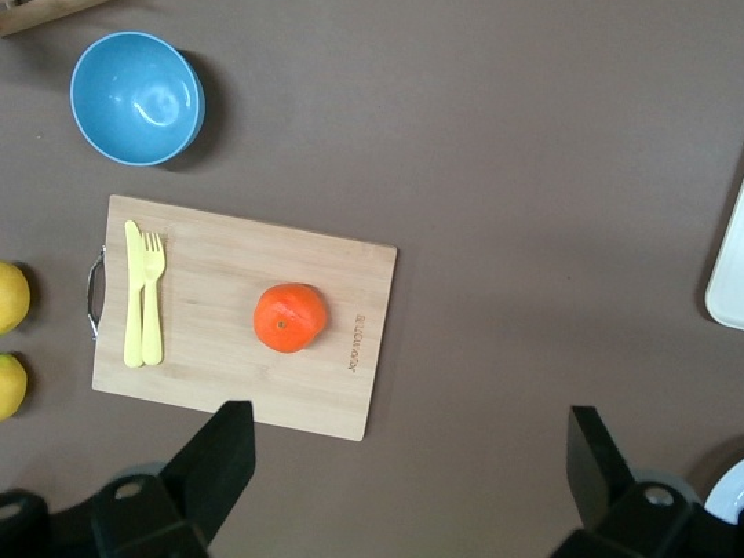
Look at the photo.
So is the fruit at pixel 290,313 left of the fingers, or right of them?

Left, that's it.

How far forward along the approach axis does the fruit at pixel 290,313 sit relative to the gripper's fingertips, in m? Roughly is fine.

Roughly 0.39 metres ahead of the tips.

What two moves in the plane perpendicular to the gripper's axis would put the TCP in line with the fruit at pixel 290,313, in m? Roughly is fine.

You'd move 0.15 metres left and 0.06 metres down.

